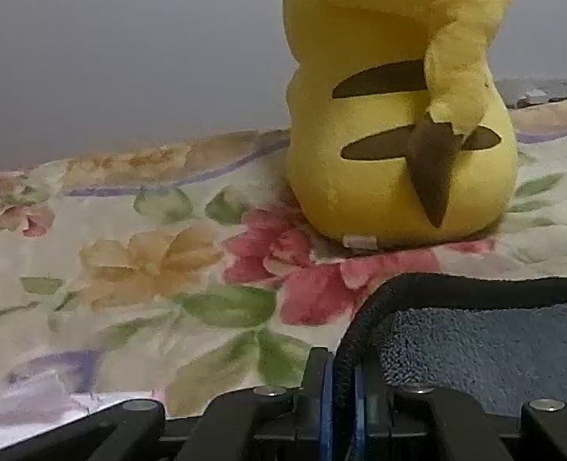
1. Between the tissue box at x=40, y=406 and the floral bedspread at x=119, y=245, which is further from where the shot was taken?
the floral bedspread
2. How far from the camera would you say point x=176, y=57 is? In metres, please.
1.450m
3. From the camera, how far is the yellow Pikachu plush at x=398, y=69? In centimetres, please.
50.7cm
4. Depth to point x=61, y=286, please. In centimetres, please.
54.6cm
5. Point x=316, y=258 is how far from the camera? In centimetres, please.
55.4cm
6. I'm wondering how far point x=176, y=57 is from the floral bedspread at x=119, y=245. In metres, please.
0.958m
